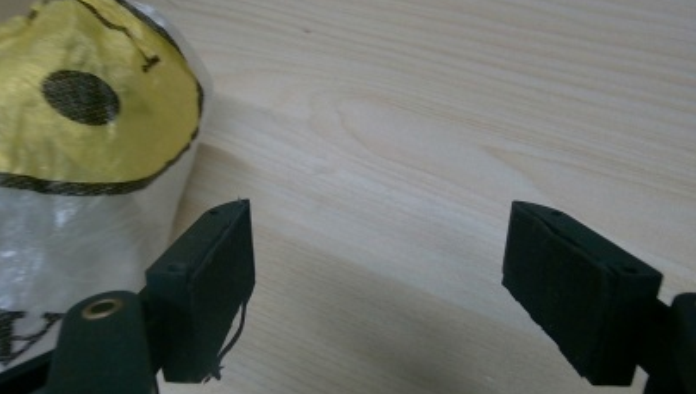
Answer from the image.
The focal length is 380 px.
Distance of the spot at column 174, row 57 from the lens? 0.125 meters
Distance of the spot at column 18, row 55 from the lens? 0.097 meters
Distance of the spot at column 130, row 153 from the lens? 0.110 meters
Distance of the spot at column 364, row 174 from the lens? 0.159 meters
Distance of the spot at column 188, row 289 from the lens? 0.064 meters
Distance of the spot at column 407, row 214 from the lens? 0.151 meters
